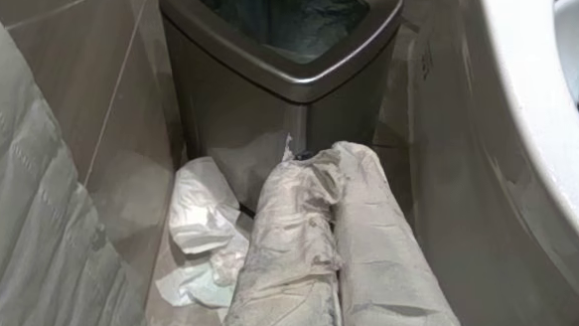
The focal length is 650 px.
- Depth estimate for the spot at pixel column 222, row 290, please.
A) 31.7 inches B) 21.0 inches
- A) 31.7 inches
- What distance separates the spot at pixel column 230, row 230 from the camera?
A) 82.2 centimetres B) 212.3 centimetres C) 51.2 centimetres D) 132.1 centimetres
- A) 82.2 centimetres
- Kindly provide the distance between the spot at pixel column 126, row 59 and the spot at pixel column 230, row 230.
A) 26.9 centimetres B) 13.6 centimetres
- A) 26.9 centimetres
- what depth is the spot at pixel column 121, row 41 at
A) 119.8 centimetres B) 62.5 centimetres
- B) 62.5 centimetres
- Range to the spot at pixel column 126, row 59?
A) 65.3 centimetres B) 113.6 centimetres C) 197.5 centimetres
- A) 65.3 centimetres
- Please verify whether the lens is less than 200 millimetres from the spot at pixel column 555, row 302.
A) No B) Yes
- A) No
